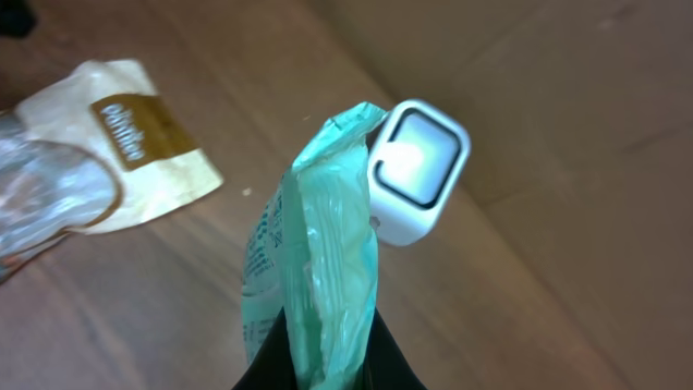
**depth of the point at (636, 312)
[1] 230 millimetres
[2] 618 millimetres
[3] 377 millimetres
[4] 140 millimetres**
3

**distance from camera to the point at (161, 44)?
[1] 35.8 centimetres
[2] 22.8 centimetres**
1

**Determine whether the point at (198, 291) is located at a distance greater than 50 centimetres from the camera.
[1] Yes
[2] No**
2

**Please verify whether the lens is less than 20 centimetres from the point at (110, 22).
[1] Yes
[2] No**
2

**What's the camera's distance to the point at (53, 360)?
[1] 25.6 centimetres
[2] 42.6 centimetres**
1

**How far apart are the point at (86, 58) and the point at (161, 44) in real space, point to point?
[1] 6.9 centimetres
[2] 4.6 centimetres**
1

